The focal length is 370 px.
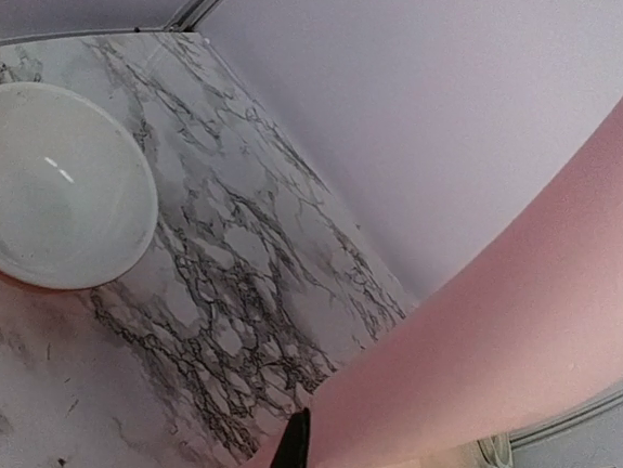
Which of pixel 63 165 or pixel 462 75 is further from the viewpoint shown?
pixel 462 75

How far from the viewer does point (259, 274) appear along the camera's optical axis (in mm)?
318

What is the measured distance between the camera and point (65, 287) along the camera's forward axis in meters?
0.121

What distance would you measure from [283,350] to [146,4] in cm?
45.7

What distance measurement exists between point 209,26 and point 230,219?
37.2 cm

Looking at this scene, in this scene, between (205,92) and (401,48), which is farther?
(401,48)

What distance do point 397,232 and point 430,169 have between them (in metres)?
0.119

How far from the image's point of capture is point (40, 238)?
0.162 meters

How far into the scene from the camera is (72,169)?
0.575ft

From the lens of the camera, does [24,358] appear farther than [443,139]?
No

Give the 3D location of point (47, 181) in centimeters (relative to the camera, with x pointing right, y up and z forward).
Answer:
(-15.4, 3.1, 17.3)

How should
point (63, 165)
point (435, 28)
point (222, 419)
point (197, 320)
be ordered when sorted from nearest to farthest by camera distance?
point (63, 165) < point (222, 419) < point (197, 320) < point (435, 28)

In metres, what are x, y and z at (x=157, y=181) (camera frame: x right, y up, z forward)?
(-0.122, 0.042, 0.271)

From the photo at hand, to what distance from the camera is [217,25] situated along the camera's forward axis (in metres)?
0.498

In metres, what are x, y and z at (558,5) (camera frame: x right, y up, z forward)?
(0.363, 0.334, 0.380)

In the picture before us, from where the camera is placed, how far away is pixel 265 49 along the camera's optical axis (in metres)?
0.504

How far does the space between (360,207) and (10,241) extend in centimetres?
50.2

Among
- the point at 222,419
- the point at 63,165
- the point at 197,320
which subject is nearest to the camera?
the point at 63,165

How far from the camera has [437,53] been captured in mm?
460

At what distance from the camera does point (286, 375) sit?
27.8cm

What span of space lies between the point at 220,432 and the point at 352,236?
37.2 centimetres

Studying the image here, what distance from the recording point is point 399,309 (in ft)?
1.767

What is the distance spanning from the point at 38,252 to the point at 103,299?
0.047m
